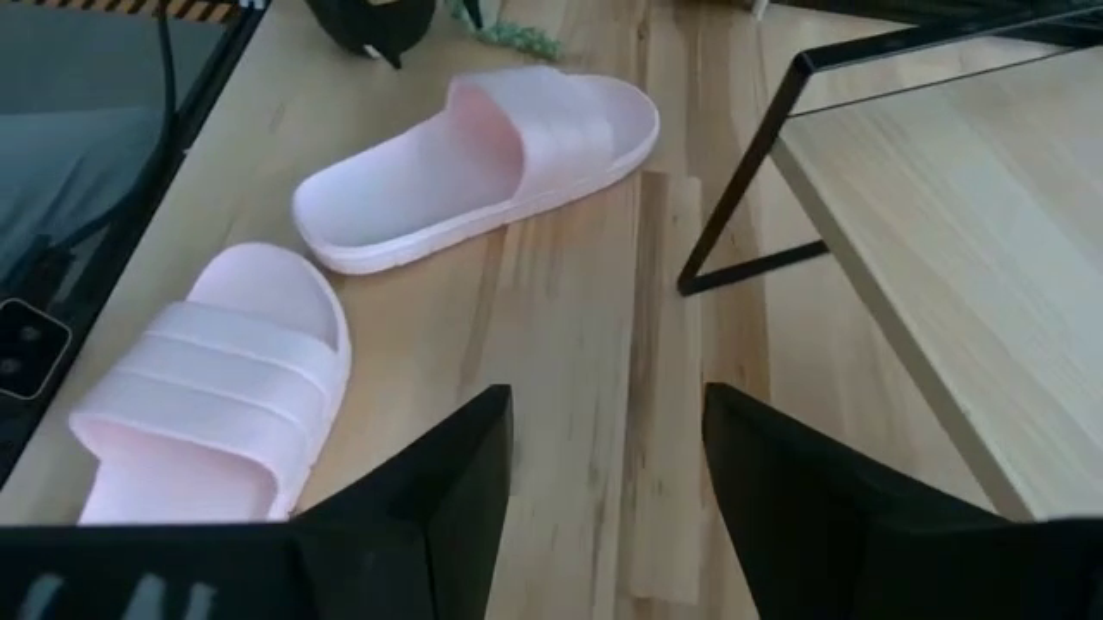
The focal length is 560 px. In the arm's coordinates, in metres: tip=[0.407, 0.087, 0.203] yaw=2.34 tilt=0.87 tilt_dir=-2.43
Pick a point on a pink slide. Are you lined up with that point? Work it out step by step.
Pink slide: pixel (542, 135)
Spot straight below the gripper: (555, 543)
Offset right in the image ≈ -0.014 m
Offset up in the image ≈ 0.221 m
Image right, in the arm's axes = (cos(yaw), sin(yaw)) = (cos(2.34), sin(2.34)) = (-0.696, 0.718)
Image up, in the arm's axes = (-sin(yaw), cos(yaw)) = (-0.718, -0.696)
Move = offset right × image right + offset up × image up = -0.014 × (-0.696, 0.718) + 0.221 × (-0.718, -0.696) = (-0.149, -0.164) m
New position = tip + move = (0.407, 0.087) + (-0.149, -0.164) = (0.258, -0.077) m
Length of the move = √((-0.149)² + (-0.164)²) = 0.222 m
Lined up (within 0.02 m)? 0.222 ≥ 0.02, so no
